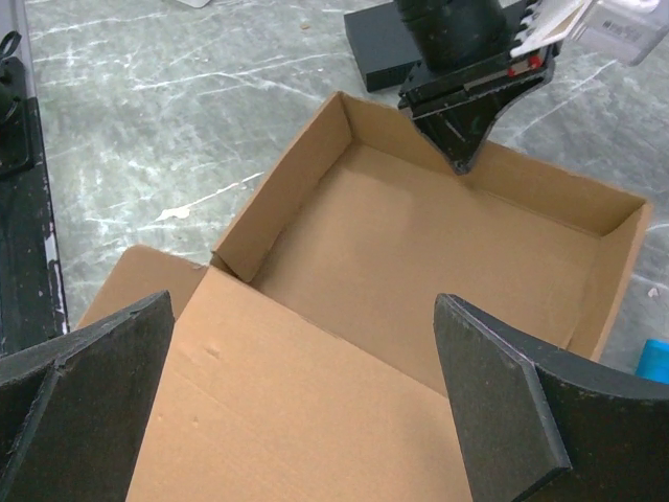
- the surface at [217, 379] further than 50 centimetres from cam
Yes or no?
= no
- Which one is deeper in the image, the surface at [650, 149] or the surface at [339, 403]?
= surface at [650, 149]
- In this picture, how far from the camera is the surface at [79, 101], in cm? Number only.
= 53.2
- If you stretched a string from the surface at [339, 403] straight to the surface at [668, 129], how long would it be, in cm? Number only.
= 38.5
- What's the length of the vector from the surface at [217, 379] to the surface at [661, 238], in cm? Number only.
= 36.1
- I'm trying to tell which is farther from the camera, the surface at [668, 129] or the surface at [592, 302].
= surface at [668, 129]
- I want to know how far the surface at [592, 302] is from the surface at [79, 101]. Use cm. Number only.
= 57.4
